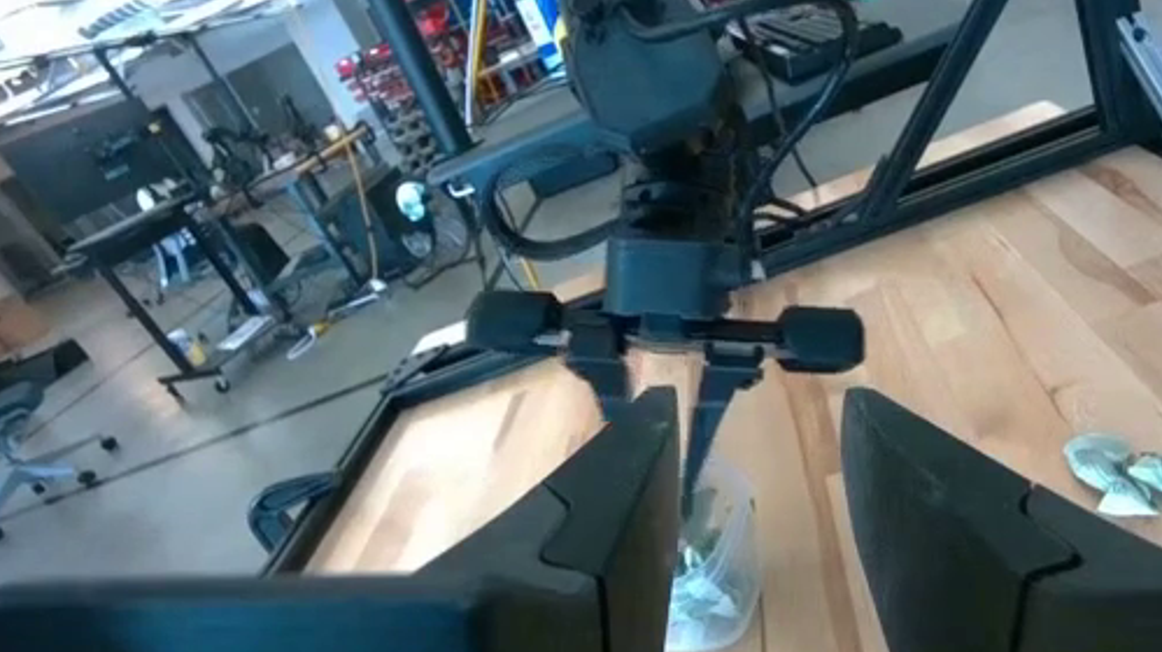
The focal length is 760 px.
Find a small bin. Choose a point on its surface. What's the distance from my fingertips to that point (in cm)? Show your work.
Where the fingertips would meet: pixel (763, 421), depth ≈ 11.0 cm
Small bin: pixel (716, 583), depth ≈ 33.1 cm
Forward = object depth - fingertip depth = 33.1 - 11.0 = 22.1 cm
Right of the fingertips ≈ 0.0 cm
Down from the fingertips ≈ 11.0 cm
Straight-line distance = √(forward² + right² + down²) = √(22.1² + 0.0² + 11.0²) = 24.7 cm
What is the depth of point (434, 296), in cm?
386.0
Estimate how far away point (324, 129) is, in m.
4.23
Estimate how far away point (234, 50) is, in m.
4.06
